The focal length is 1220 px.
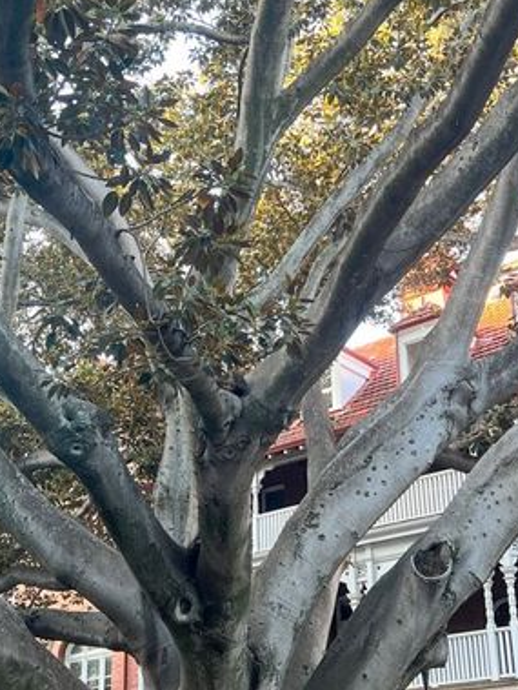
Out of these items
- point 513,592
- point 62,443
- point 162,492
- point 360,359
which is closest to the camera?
point 62,443

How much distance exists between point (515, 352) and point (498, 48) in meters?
5.05

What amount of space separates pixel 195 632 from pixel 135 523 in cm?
118

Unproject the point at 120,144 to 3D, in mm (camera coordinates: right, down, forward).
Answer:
(-822, -1184, 7272)

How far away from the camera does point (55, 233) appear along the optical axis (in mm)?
13050

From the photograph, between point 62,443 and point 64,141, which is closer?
point 64,141

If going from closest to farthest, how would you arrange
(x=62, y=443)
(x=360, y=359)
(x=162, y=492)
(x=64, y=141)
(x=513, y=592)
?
(x=64, y=141), (x=62, y=443), (x=162, y=492), (x=513, y=592), (x=360, y=359)

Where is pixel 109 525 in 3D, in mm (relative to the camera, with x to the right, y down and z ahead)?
(-1092, 1319, 8856)

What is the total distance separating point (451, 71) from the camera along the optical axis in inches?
491

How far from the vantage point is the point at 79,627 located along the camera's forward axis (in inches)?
486

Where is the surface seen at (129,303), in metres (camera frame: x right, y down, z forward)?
(-0.81, -0.26, 7.61)

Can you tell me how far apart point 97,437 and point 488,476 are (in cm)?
406

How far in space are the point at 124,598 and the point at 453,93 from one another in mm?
5874

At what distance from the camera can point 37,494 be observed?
1040 centimetres

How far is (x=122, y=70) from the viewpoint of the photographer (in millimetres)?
7282

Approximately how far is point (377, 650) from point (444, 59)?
6095 millimetres

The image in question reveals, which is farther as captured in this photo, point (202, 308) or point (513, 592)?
point (513, 592)

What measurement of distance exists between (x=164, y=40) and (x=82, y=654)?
20.2m

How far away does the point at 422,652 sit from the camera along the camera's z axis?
36.4 feet

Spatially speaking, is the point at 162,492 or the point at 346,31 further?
the point at 162,492

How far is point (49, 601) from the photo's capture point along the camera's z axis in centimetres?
1736

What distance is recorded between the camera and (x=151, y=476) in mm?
15171

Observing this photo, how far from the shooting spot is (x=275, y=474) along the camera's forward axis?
26745 millimetres
